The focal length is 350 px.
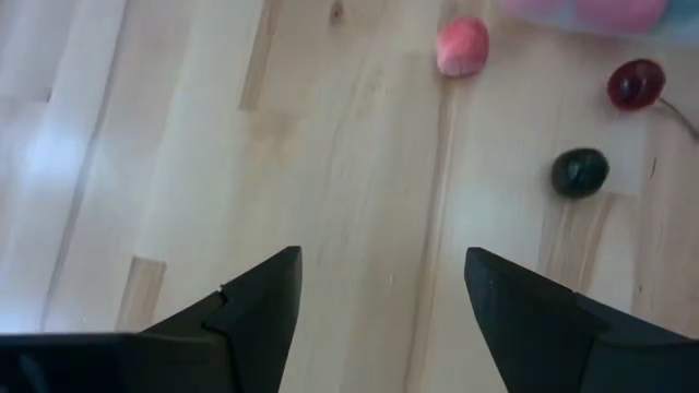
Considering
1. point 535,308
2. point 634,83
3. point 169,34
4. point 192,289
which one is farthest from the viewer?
point 169,34

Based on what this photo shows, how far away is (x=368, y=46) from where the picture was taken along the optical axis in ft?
0.673

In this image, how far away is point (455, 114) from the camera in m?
0.193

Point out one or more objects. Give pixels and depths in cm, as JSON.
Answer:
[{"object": "dark berry", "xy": [578, 173], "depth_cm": 16.3}, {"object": "pink fruit", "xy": [462, 46], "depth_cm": 17.5}, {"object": "red cherry", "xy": [636, 83], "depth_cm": 16.4}]

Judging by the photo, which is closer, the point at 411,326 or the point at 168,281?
the point at 411,326

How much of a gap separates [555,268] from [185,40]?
0.251 metres

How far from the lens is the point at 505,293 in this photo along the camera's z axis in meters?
0.083

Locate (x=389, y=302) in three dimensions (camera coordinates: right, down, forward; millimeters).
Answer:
(19, 53, 184)

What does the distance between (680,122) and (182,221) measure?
0.271 m

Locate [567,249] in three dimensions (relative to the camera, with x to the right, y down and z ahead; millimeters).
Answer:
(107, 24, 175)

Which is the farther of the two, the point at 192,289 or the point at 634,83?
the point at 192,289

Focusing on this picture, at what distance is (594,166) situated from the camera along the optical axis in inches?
6.38

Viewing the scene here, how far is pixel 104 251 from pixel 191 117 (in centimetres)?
9.6

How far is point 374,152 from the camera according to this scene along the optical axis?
0.196 metres

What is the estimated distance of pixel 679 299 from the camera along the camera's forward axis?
0.166 metres

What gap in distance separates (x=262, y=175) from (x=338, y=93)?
0.064 metres

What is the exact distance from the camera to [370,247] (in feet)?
0.620

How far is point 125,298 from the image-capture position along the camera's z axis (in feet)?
0.666
